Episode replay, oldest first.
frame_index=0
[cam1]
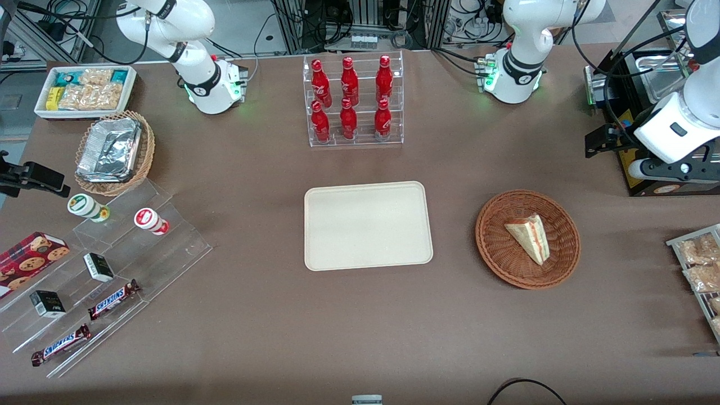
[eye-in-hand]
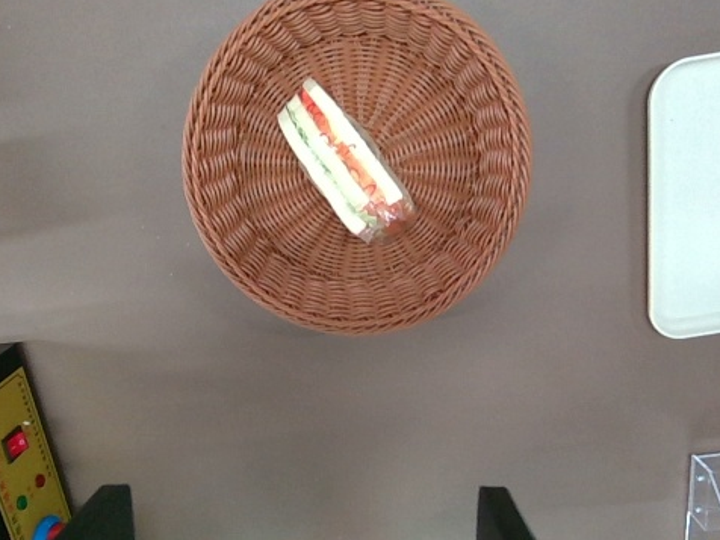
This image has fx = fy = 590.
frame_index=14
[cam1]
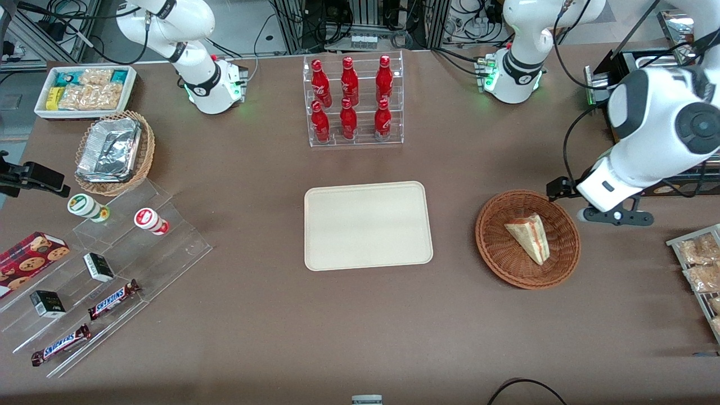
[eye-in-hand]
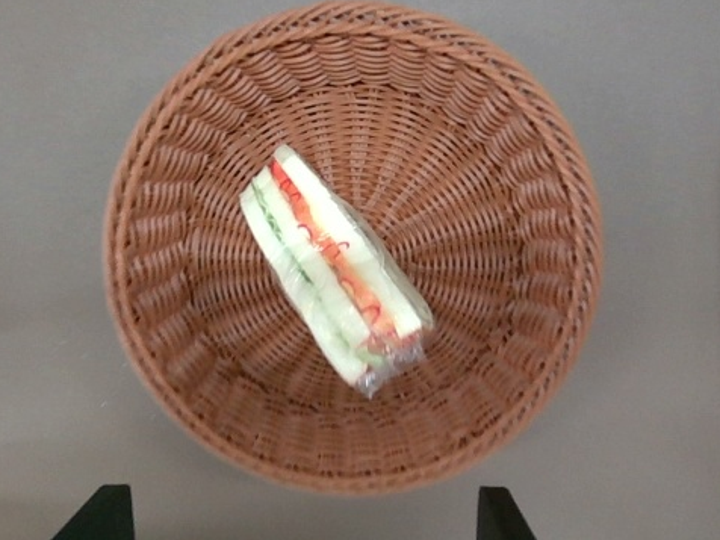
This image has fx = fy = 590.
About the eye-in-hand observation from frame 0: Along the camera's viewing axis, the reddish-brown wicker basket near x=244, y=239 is 21.2 in out.
